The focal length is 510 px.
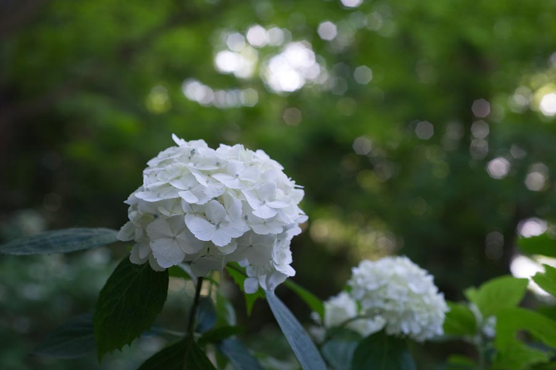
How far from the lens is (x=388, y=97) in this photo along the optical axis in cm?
681

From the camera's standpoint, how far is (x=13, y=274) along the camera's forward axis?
133 inches

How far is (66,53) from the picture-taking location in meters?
4.06

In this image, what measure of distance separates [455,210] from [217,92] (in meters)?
3.03

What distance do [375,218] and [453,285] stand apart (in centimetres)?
212

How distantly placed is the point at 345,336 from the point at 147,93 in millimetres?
4314

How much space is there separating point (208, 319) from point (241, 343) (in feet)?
0.26

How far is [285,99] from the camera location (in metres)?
6.95

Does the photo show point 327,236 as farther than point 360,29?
Yes

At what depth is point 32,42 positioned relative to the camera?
416 cm

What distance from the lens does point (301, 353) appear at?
2.06 feet

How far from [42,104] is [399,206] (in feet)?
12.9

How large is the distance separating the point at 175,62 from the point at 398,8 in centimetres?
224

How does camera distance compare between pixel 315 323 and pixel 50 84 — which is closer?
pixel 315 323

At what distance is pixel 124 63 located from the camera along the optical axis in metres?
4.46

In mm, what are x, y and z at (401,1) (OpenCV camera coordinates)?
(929, -1382, 3875)

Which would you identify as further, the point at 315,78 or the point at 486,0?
the point at 315,78

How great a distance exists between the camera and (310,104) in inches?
271

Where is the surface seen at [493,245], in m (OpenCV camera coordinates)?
(2.52, 0.71, 6.03)

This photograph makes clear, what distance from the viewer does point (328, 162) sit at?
7.42m

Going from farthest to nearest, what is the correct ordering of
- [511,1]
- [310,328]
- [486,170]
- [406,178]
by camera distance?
1. [406,178]
2. [486,170]
3. [511,1]
4. [310,328]

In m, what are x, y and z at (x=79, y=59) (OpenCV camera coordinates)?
(-1.71, -1.08, 4.43)

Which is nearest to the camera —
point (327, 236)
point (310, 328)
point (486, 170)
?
point (310, 328)
